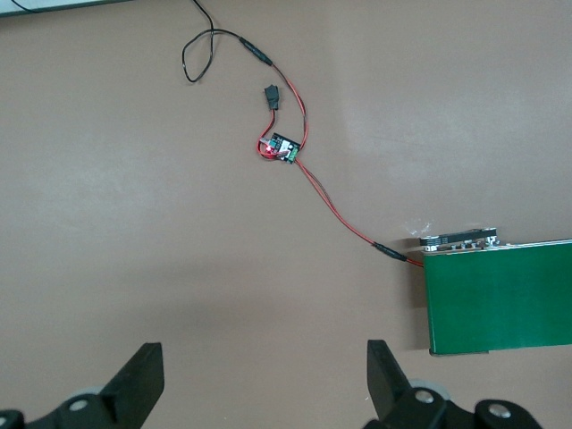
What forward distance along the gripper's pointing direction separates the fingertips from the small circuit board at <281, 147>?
About 415 mm
